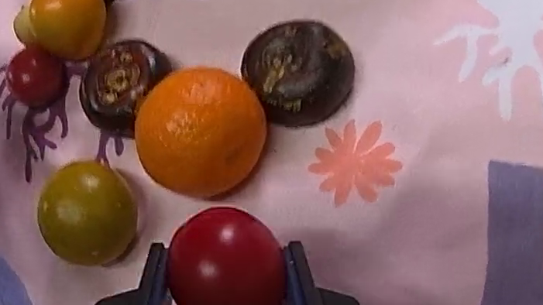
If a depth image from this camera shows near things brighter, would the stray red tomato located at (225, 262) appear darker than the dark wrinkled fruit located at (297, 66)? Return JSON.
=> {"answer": "no"}
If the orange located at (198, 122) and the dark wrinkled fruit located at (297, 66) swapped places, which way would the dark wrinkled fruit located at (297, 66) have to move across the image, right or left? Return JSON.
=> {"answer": "left"}
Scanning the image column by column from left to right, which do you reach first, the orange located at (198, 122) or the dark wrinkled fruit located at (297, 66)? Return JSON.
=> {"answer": "the orange"}
